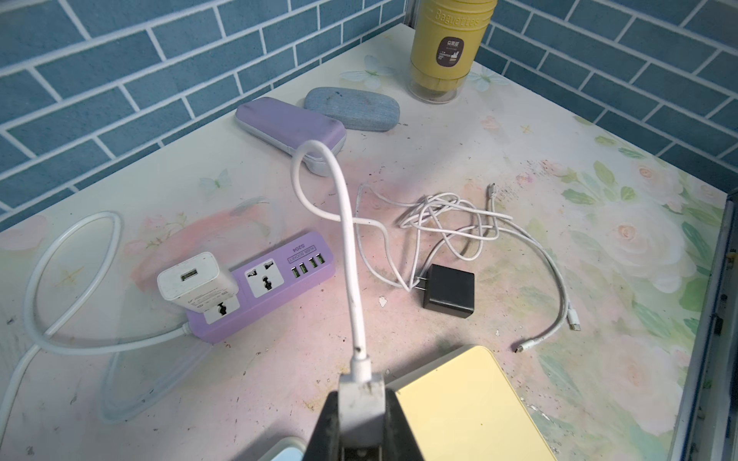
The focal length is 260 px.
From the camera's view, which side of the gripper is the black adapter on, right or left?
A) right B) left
A) right
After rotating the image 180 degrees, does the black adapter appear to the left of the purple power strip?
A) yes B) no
A) yes
